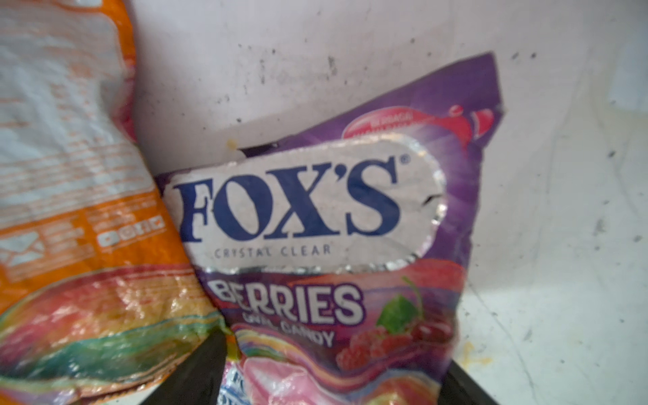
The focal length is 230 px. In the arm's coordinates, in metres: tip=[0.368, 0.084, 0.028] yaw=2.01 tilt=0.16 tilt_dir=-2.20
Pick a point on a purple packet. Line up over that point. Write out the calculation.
Purple packet: pixel (282, 259)
Going straight down, the gripper lands at: (315, 344)
Offset right in the picture ≈ -0.009 m
Offset up in the picture ≈ 0.044 m
Picture right, in the arm's axes = (cos(yaw), sin(yaw)) = (cos(2.01), sin(2.01)) = (-0.425, 0.905)
Picture up, in the arm's axes = (-sin(yaw), cos(yaw)) = (-0.905, -0.425)
Move = offset right * picture right + offset up * picture up = -0.009 * (-0.425, 0.905) + 0.044 * (-0.905, -0.425) = (-0.036, -0.027) m
New position = tip + move = (0.368, 0.084) + (-0.036, -0.027) = (0.332, 0.057) m
Length of the move = sqrt((-0.036)^2 + (-0.027)^2) = 0.045 m
Lined up already (within 0.02 m)? 0.045 >= 0.02, so no
